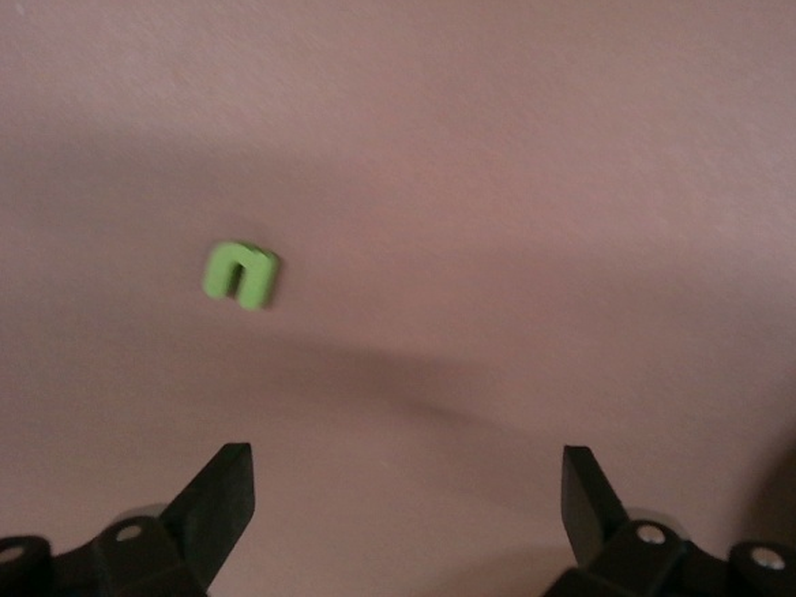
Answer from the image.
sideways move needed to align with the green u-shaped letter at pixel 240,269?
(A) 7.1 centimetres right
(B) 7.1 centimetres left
B

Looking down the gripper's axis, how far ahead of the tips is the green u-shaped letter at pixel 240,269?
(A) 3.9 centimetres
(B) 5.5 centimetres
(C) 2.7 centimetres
B

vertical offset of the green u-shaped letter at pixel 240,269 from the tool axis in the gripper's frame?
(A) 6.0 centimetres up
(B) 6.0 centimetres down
A

